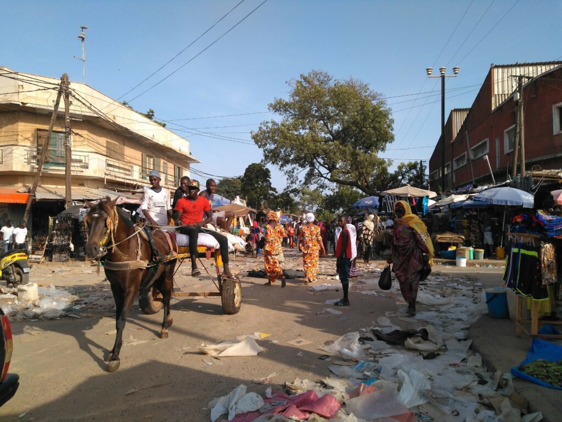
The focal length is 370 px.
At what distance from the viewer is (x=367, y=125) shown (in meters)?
25.7

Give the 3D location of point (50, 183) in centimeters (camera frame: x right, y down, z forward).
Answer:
(-1369, -161, 2219)

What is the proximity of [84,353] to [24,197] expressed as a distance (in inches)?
720

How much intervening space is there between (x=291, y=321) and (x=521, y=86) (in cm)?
1498

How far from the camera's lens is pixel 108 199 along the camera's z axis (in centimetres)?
493

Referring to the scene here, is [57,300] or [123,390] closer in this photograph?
[123,390]

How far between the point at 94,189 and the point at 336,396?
906 inches

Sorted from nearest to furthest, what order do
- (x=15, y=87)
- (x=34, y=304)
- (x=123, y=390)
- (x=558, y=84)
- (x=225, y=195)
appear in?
(x=123, y=390) → (x=34, y=304) → (x=558, y=84) → (x=15, y=87) → (x=225, y=195)

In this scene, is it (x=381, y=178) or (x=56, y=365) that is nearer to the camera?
(x=56, y=365)

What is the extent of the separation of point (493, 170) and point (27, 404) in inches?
979

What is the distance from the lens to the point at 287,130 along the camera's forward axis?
26.1 metres

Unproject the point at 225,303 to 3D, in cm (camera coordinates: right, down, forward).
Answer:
(-103, 173, 698)

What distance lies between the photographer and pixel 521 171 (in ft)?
52.2

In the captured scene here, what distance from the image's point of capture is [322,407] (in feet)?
10.6

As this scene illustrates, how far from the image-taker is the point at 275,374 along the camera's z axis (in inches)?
171

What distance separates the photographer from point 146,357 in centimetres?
498

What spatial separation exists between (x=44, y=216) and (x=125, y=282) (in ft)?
67.3

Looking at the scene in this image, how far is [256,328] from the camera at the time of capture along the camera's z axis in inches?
250

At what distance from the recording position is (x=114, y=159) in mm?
24094

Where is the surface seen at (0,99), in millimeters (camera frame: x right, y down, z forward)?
(-15591, -6172, 20766)

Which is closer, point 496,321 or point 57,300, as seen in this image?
point 496,321

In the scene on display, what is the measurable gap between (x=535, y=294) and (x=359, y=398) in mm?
2686

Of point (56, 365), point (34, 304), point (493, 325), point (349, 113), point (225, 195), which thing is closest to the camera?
point (56, 365)
